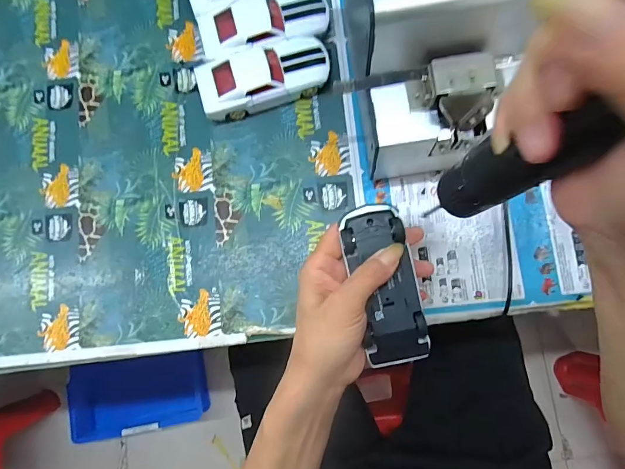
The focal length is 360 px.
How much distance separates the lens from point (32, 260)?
0.38m

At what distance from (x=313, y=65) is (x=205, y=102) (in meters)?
0.11

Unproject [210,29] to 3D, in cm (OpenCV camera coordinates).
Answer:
(-10.0, -20.1, 37.4)

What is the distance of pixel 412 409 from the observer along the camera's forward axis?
0.51m

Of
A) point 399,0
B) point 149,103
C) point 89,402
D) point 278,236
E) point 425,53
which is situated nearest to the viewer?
point 399,0

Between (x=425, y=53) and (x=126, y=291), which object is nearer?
(x=425, y=53)

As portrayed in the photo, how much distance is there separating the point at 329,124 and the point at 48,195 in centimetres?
30.1

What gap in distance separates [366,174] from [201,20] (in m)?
0.22

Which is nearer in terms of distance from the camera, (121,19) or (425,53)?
(425,53)

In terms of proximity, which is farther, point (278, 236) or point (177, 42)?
point (177, 42)

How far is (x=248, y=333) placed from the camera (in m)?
0.34

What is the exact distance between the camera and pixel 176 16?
41.3 cm

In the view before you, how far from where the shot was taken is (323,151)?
0.37 m

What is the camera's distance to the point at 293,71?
0.37 metres

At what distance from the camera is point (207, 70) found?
1.199 feet

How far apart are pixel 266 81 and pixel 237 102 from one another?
0.04 meters

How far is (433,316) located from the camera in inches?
12.96

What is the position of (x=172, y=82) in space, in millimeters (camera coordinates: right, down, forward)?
(-148, -160, 401)

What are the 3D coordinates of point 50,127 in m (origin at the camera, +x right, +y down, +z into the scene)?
(-0.278, -0.112, 0.402)

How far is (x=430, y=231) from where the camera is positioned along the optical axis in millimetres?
347

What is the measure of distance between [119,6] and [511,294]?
0.51 m

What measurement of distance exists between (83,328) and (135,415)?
860 mm

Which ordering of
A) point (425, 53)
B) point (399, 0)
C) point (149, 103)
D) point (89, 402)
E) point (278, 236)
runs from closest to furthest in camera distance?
1. point (399, 0)
2. point (425, 53)
3. point (278, 236)
4. point (149, 103)
5. point (89, 402)
